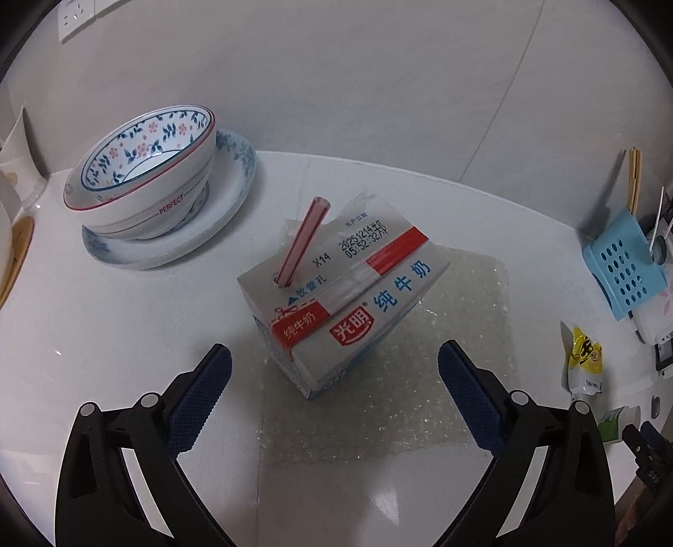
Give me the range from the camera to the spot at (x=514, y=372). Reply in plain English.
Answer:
The spot at (x=514, y=372) sits about 18.4 cm away.
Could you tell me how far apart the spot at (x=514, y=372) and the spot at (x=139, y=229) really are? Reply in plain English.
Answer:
It comes to 33.7 cm.
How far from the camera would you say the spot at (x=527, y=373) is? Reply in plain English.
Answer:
Maybe 18.5 cm.
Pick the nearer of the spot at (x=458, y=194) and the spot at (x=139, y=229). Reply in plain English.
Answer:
The spot at (x=139, y=229), by the look of it.
